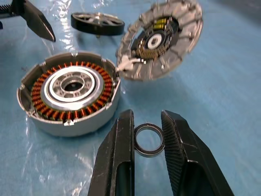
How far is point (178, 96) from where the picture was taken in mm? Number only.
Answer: 198
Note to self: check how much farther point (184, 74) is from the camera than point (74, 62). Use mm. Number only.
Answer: 39
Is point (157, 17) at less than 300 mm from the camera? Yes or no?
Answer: Yes.
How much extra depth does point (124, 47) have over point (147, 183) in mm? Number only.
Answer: 46
